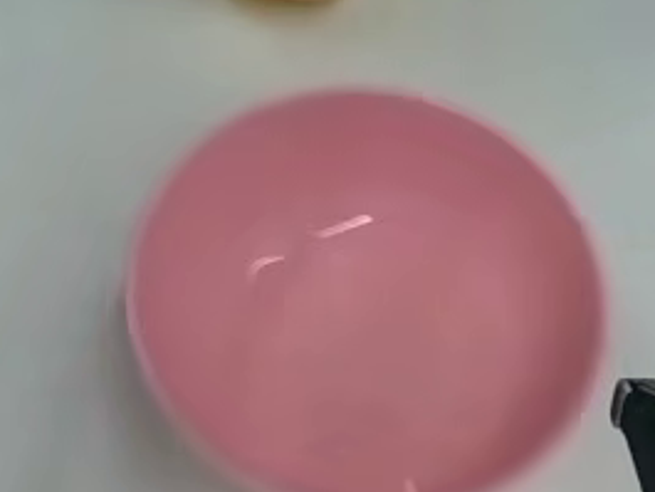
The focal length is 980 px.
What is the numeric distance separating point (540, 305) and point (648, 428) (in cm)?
18.9

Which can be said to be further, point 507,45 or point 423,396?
point 507,45

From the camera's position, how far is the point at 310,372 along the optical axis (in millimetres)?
285

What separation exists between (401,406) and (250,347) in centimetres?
4.7

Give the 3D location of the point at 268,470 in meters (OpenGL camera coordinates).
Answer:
(-0.017, -0.063, -0.268)

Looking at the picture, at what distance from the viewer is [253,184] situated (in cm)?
28.8

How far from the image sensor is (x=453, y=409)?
0.927 ft

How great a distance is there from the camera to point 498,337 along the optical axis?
29.2cm

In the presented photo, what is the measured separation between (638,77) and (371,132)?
5.16 inches

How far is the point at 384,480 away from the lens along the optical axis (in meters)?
0.272

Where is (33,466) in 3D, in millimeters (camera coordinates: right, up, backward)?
(-86, -64, -276)

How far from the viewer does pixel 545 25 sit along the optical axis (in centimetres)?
38.1

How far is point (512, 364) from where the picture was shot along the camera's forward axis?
285 millimetres

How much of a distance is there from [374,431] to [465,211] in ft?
0.237

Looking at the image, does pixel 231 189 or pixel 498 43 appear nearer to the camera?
pixel 231 189

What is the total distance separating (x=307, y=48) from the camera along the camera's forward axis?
1.182 feet

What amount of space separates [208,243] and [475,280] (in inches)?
3.20

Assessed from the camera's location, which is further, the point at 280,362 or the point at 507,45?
the point at 507,45

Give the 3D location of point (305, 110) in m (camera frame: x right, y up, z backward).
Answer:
(-0.007, 0.039, -0.287)

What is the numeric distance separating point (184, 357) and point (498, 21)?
190 mm

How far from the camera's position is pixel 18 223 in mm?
316
